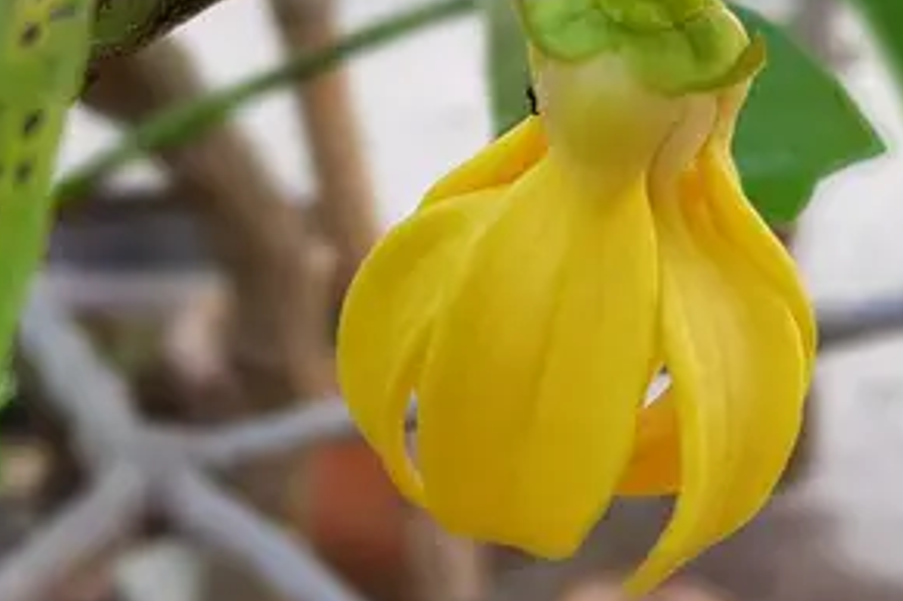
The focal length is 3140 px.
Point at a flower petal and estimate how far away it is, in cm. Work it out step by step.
Pixel: (727, 359)
Opposite edges: (714, 543), (720, 144)
Size in the image = sqrt((720 - 714)^2 + (543 - 144)^2) = 399 px
Real size: about 3.1 cm
Distance from the camera = focal length * real size / size in the image = 3140 * 3.1 / 399 = 24.4 cm
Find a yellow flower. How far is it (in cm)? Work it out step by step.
Pixel: (583, 325)
Opposite edges: (502, 543), (733, 70)
Size in the image = sqrt((733 - 502)^2 + (543 - 70)^2) = 526 px
Real size: about 4.1 cm
Distance from the camera = focal length * real size / size in the image = 3140 * 4.1 / 526 = 24.5 cm
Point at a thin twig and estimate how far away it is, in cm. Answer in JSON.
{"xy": [839, 337], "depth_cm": 46.9}
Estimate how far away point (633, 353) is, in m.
0.24
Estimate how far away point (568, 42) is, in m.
0.24
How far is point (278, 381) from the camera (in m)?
0.62
